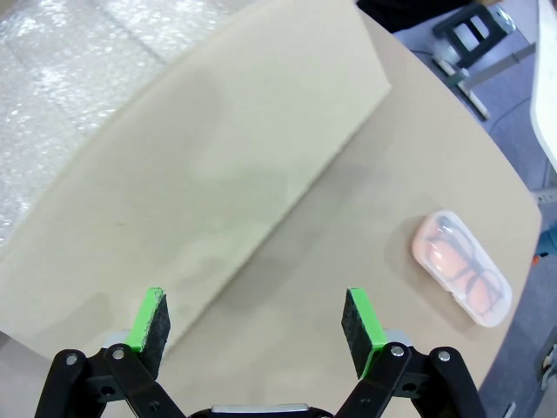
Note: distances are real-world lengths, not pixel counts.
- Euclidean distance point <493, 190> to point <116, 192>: 40.7 cm
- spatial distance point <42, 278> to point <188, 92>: 13.0 cm
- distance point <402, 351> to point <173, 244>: 14.0 cm
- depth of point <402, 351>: 9.2 cm
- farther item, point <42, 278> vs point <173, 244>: Point <173, 244>
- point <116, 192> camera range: 14.9 cm
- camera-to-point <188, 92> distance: 15.9 cm
